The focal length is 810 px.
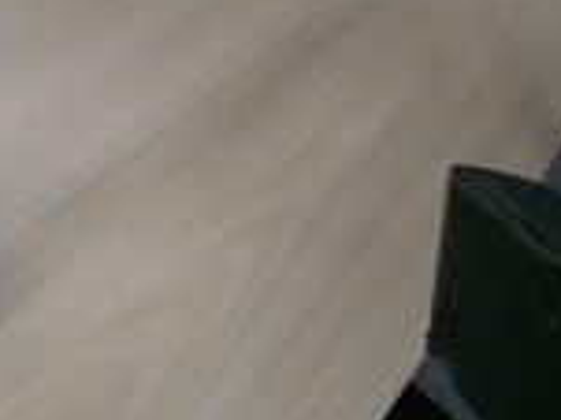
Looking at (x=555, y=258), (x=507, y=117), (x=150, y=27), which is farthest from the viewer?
(x=507, y=117)

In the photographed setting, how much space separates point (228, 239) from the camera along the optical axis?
0.248 m

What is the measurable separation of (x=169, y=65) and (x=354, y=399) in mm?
121

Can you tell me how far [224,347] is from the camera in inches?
9.07

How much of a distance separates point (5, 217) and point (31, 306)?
2.6 cm

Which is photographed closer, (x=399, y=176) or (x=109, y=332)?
(x=109, y=332)

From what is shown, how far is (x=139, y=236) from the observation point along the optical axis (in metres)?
0.231

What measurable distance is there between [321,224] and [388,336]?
1.58 inches

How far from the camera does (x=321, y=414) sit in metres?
0.238

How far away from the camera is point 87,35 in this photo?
0.845ft

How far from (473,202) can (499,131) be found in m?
0.272

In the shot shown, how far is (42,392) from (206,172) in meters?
0.091

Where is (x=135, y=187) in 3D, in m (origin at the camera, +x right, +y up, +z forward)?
(-0.044, 0.007, 0.239)

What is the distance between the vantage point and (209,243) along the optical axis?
9.62 inches

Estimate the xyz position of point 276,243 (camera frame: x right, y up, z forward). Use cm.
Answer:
(-0.2, -1.0, 25.8)

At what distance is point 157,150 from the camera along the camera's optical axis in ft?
0.820

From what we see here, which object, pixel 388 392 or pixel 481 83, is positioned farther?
pixel 481 83

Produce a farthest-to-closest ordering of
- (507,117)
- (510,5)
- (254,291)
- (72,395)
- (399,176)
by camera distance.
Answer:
(510,5) > (507,117) > (399,176) > (254,291) > (72,395)

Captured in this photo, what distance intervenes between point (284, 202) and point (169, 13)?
8.0cm

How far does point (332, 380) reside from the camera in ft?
0.805

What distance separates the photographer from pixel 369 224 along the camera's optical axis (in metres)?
0.284

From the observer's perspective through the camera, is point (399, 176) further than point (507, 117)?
No

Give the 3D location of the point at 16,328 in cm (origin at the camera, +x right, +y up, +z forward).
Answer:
(-6.7, -3.1, 19.8)
